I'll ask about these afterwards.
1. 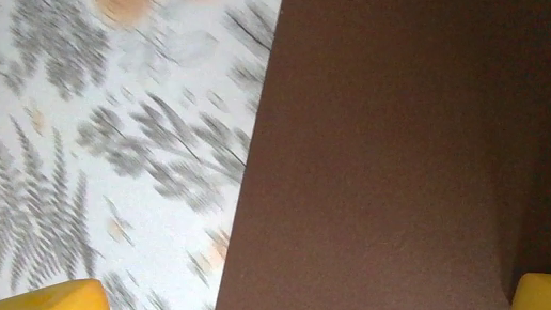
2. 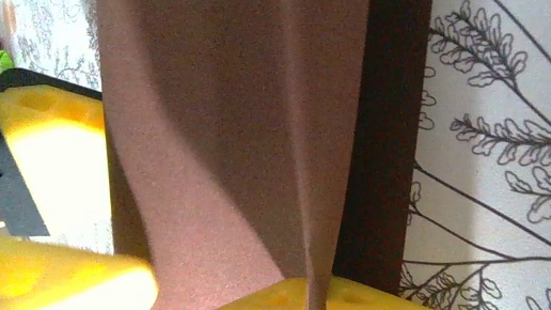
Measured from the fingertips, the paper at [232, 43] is 6.1 cm away.
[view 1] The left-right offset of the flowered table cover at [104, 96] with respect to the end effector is 8.5 cm left.
